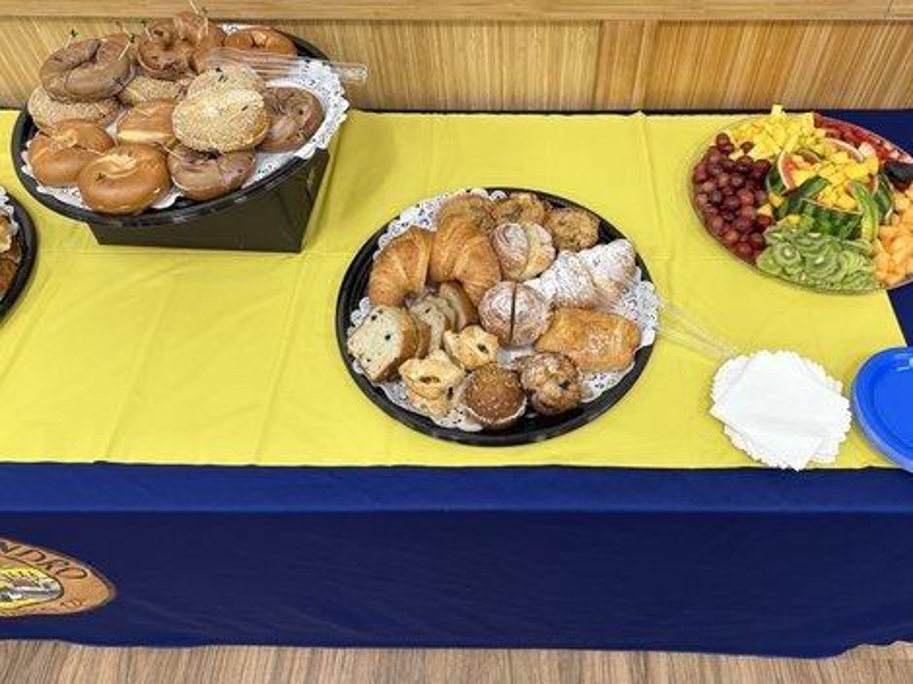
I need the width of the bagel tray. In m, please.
0.39
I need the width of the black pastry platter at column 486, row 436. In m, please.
0.36
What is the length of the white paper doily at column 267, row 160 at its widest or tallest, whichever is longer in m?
0.42
